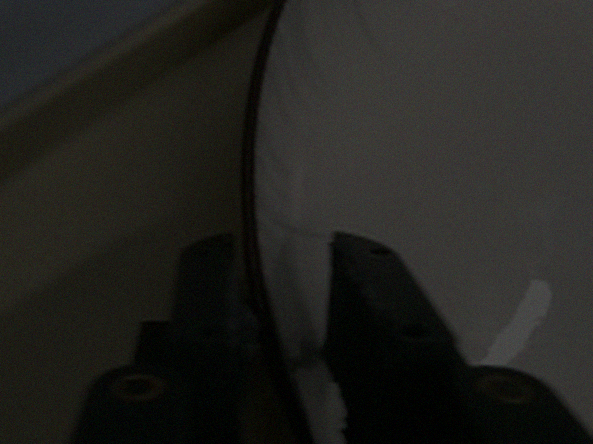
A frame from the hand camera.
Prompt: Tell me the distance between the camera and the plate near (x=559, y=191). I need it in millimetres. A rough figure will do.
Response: 158

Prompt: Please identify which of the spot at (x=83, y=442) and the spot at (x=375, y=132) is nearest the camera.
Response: spot at (x=83, y=442)

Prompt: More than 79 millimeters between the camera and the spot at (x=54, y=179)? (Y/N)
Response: Y.

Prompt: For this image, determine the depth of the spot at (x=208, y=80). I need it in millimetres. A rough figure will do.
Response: 140

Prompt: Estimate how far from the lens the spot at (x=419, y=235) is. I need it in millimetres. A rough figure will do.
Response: 133

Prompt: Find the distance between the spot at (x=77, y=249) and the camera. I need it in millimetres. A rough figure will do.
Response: 119

